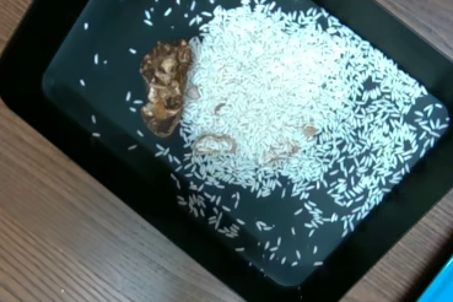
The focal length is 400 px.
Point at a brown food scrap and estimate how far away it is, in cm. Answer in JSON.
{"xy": [167, 60], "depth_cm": 25.3}
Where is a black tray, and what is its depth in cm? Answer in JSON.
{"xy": [292, 294], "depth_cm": 28.8}
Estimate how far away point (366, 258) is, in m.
0.252
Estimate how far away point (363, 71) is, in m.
0.256
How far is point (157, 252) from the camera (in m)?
0.310
